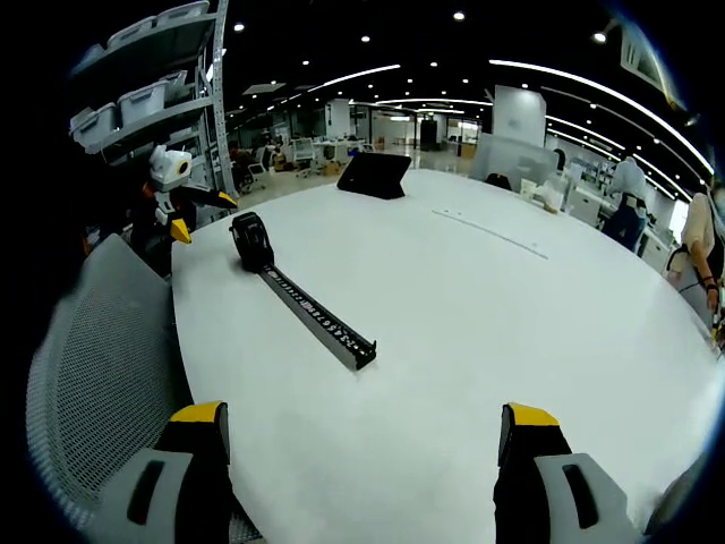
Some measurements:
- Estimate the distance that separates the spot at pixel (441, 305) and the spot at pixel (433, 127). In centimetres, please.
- approx. 605.5 centimetres
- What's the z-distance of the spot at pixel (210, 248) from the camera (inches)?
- approx. 16.8 inches
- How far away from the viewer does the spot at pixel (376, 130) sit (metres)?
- approx. 4.946 metres
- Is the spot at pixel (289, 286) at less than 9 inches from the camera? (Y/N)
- N
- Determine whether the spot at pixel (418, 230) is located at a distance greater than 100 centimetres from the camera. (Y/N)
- N
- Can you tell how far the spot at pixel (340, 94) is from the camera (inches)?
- approx. 178.1 inches
